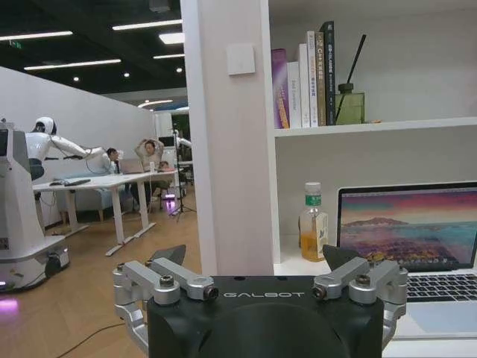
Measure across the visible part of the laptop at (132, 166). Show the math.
Real span ≈ 33.7 cm
Opposite edges: (119, 166), (142, 166)
Span in the image = 142 - 119 = 23 px
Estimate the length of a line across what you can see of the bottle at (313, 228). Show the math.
Real span ≈ 20.4 cm
Opposite edges: (313, 183), (313, 261)
Span in the image = 261 - 183 = 78 px
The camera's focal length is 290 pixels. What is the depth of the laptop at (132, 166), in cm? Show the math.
Depth = focal length · real span / span in the image = 290 · 33.7 / 23 = 424.9 cm
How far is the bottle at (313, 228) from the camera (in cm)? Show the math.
Depth = focal length · real span / span in the image = 290 · 20.4 / 78 = 75.8 cm
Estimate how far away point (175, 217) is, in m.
4.323
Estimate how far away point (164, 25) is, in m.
5.559
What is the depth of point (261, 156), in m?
0.975
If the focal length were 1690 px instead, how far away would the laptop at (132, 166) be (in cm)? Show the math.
Depth = focal length · real span / span in the image = 1690 · 33.7 / 23 = 2476.2 cm
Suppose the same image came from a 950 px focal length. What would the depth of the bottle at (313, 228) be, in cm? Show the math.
Depth = focal length · real span / span in the image = 950 · 20.4 / 78 = 248.5 cm
